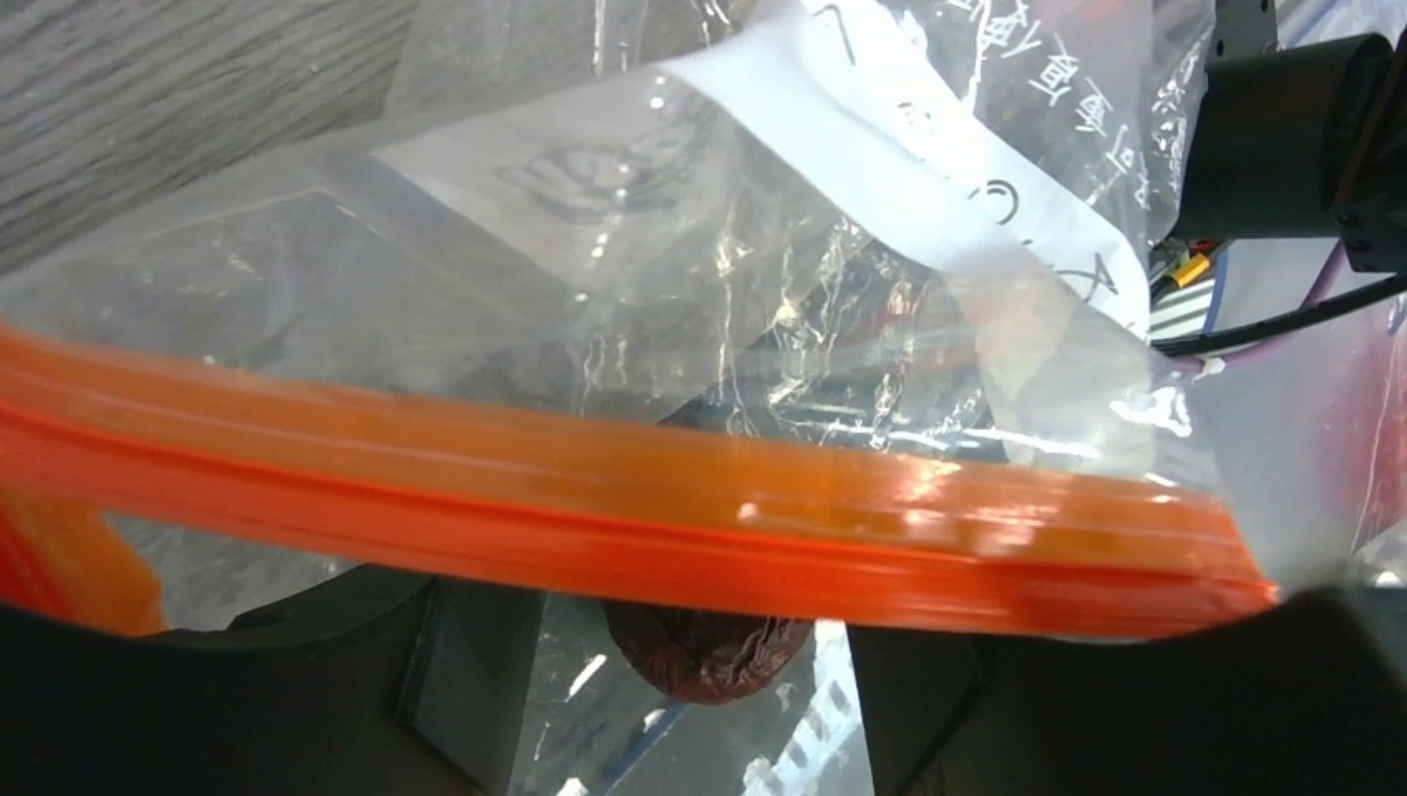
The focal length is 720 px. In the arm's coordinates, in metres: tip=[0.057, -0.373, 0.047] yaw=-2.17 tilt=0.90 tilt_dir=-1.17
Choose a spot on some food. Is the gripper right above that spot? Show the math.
Food: pixel (710, 655)
Spot straight below the gripper: (616, 458)
Offset right in the image ≈ -0.007 m (measured in the arm's xy plane; from this camera angle, the point appears right of the landing spot)
Offset up in the image ≈ -0.028 m
Image right, in the arm's axes = (cos(yaw), sin(yaw)) = (cos(-2.17), sin(-2.17)) = (-0.564, -0.826)
Image up, in the arm's axes = (-sin(yaw), cos(yaw)) = (0.826, -0.564)
Move = offset right × image right + offset up × image up = -0.007 × (-0.564, -0.826) + (-0.028) × (0.826, -0.564) = (-0.019, 0.022) m
Goal = tip + move = (0.057, -0.373) + (-0.019, 0.022) = (0.038, -0.351) m
Distance to move = √((-0.019)² + 0.022²) = 0.029 m
Lined up (within 0.02 m)? 0.029 ≥ 0.02, so no
